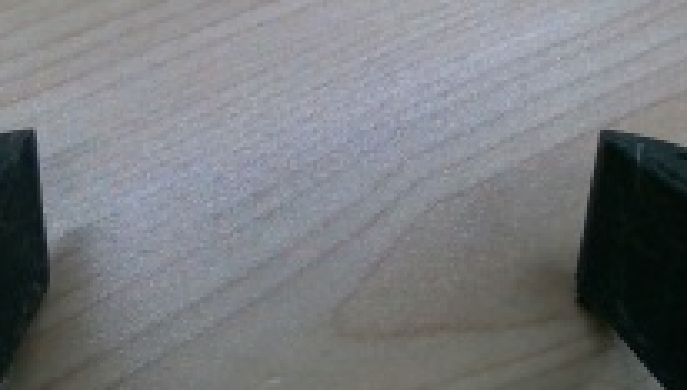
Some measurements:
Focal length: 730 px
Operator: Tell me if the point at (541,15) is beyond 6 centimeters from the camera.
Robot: yes
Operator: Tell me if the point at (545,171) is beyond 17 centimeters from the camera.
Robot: no
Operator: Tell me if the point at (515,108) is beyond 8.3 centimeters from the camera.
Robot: yes
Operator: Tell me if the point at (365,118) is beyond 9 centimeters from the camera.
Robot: yes
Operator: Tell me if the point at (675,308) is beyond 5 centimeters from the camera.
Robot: yes
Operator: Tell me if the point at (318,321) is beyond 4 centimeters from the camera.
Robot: yes
